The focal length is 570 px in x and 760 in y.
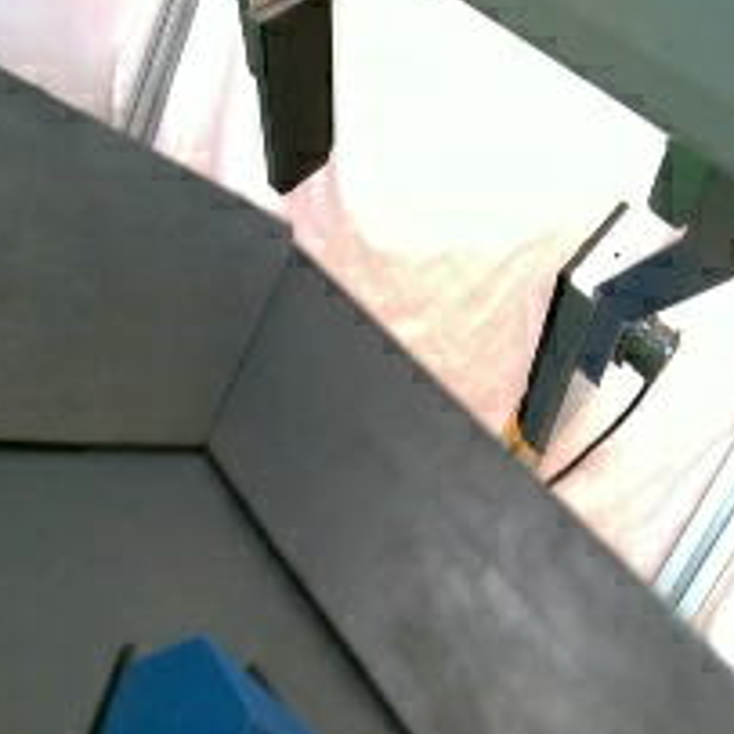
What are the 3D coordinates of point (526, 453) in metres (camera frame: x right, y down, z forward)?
(0.163, 0.067, 0.575)

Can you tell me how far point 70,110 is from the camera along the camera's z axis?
1.502 ft

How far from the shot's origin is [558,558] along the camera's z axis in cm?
46.6

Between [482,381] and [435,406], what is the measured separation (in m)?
0.106

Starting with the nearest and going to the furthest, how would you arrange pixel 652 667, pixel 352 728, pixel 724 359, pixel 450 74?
1. pixel 352 728
2. pixel 652 667
3. pixel 724 359
4. pixel 450 74

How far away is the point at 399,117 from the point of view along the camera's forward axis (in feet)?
2.303

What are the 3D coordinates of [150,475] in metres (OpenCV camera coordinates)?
(-0.180, 0.068, 0.469)

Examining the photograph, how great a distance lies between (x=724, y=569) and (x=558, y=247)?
277mm

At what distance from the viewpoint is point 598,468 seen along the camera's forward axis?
22.40 inches

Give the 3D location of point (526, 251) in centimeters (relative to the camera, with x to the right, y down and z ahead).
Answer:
(17.2, -9.4, 61.4)

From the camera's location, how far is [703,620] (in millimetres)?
485

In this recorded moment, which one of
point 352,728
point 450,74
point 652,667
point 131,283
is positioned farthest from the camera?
point 450,74

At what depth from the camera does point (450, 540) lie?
47.6cm

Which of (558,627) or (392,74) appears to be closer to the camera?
(558,627)

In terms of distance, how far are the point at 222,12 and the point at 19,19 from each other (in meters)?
0.298

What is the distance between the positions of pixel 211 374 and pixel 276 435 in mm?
79

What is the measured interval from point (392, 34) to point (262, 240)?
0.273 meters

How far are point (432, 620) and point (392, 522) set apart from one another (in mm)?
73

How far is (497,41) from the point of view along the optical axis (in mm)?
652

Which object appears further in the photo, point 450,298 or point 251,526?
point 450,298

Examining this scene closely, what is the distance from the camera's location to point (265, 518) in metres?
0.492

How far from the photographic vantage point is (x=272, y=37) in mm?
134

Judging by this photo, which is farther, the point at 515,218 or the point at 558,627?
the point at 515,218
